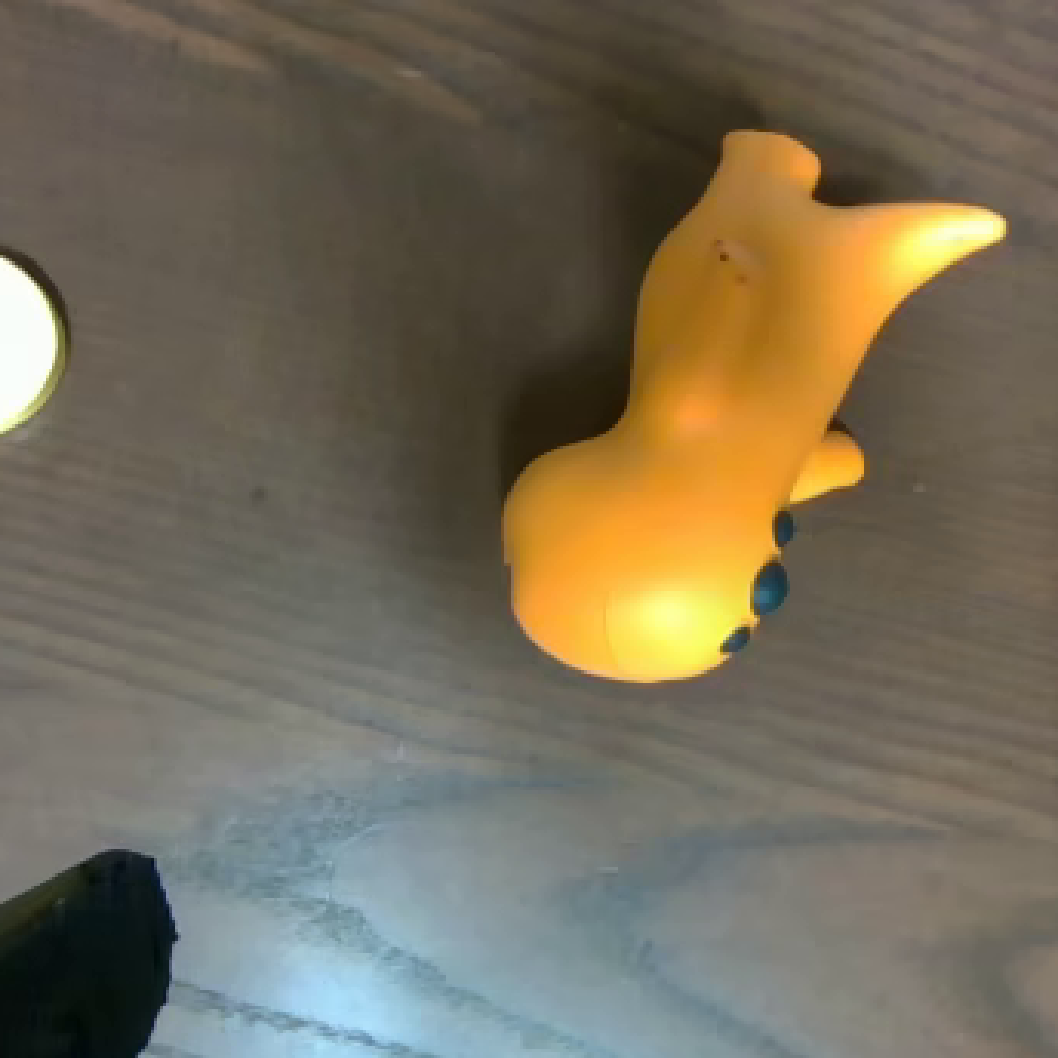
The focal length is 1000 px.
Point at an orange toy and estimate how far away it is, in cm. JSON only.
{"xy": [650, 524], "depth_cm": 22.2}
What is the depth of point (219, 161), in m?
0.28
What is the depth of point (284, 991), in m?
0.26
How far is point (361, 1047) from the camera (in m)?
0.27
